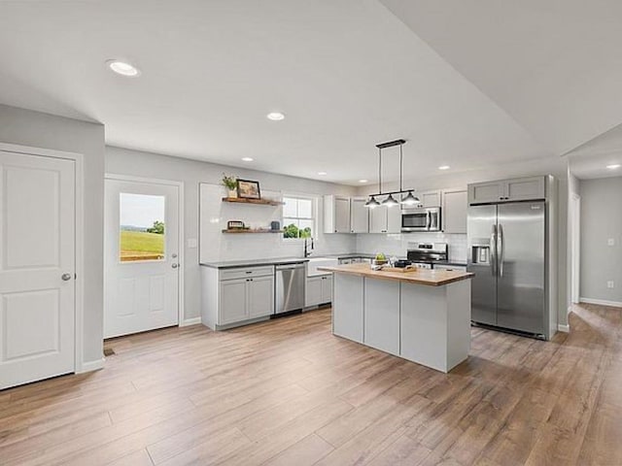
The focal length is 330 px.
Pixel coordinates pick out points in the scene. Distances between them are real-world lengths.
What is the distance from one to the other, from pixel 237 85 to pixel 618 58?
2365 millimetres

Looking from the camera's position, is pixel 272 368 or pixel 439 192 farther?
pixel 439 192

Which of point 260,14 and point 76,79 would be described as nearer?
point 260,14

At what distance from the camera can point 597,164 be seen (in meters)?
4.96

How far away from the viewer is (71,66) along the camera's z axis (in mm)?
2162

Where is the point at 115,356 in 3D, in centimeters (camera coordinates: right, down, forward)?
(-216, 137, 359)

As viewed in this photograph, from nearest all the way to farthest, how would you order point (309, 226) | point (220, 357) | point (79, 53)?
point (79, 53)
point (220, 357)
point (309, 226)

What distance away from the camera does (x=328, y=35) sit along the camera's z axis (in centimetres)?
178

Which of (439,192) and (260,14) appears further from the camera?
(439,192)

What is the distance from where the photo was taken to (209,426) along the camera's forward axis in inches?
90.8

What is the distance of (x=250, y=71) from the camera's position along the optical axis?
2.20m

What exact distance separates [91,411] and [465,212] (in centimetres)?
543

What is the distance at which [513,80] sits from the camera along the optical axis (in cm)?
212

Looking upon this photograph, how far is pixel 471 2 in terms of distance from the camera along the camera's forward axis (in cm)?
136

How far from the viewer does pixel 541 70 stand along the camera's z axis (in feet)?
6.50

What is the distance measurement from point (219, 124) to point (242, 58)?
1.36 metres

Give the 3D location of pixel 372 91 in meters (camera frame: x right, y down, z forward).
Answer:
(0.47, -1.09, 2.50)

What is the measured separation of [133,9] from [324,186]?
17.7ft

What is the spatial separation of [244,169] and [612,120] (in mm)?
4623

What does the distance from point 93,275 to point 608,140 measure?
18.9 feet

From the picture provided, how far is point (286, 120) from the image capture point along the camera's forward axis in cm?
318

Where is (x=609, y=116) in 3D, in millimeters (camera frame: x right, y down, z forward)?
(2526, -990, 2750)

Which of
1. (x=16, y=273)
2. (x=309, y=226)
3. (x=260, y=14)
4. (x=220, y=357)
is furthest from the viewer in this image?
(x=309, y=226)
